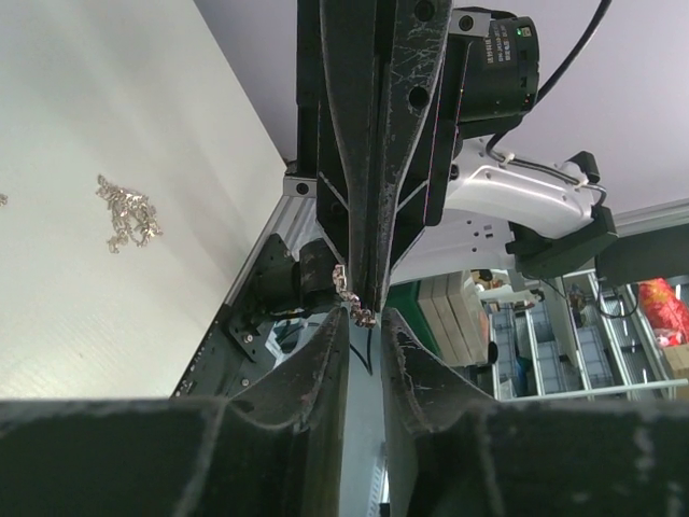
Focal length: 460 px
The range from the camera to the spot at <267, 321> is 64.2 cm.
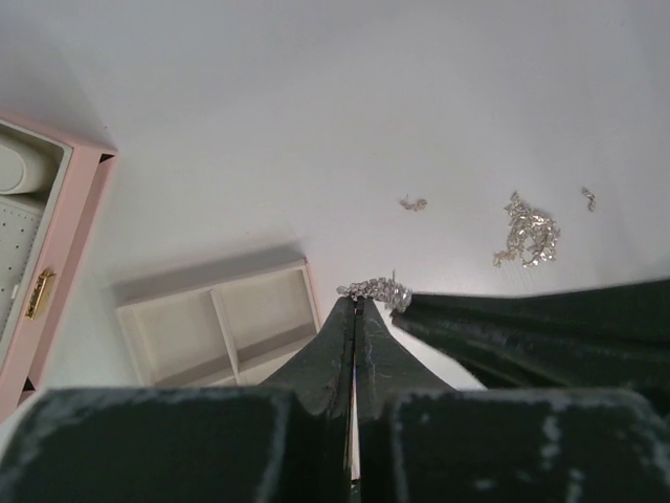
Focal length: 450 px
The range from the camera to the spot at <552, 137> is 43.8 cm.
